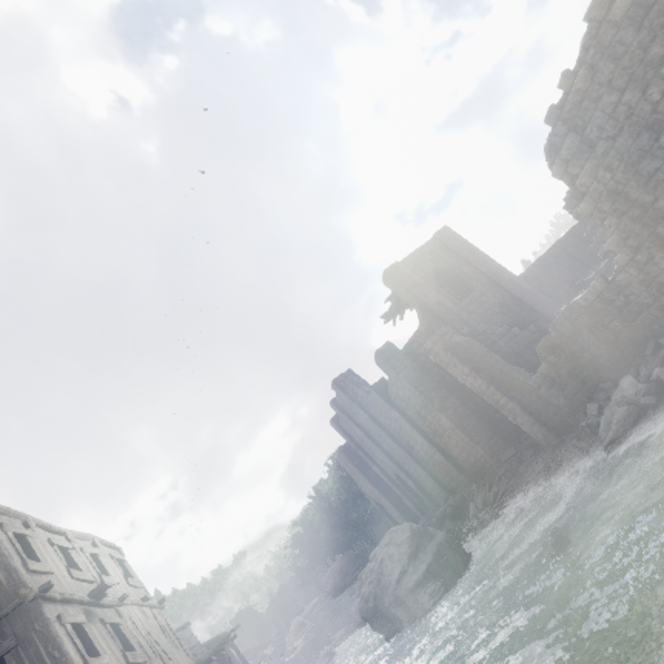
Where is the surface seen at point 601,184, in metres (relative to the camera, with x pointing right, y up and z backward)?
(7.46, 4.10, -14.64)

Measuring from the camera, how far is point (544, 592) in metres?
12.4

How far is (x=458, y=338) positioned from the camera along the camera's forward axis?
963 inches

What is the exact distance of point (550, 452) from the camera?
22.3 meters

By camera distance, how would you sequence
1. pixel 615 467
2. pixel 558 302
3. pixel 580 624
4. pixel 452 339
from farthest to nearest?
pixel 558 302 > pixel 452 339 > pixel 615 467 > pixel 580 624

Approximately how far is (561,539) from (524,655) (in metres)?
4.22

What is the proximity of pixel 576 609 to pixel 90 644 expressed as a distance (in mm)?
10545

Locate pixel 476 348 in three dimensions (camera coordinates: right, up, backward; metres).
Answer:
(6.61, -0.85, -23.62)

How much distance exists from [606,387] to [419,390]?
11415mm

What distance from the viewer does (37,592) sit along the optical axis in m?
9.97

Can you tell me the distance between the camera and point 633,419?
1547cm

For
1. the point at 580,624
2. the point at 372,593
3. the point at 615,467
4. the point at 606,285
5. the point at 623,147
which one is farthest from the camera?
the point at 372,593

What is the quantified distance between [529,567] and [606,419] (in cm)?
533

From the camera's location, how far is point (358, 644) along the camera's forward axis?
1200 inches

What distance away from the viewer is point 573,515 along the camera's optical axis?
15027mm

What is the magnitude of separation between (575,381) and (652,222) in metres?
7.44

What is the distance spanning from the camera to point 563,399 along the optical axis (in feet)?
69.0

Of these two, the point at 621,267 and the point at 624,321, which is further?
the point at 624,321

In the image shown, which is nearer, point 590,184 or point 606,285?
point 590,184

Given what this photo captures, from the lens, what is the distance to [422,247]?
114 feet

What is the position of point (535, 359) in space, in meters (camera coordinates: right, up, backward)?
(9.75, -1.42, -24.92)

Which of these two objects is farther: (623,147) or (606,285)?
(606,285)

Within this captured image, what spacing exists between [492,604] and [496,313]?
64.9ft
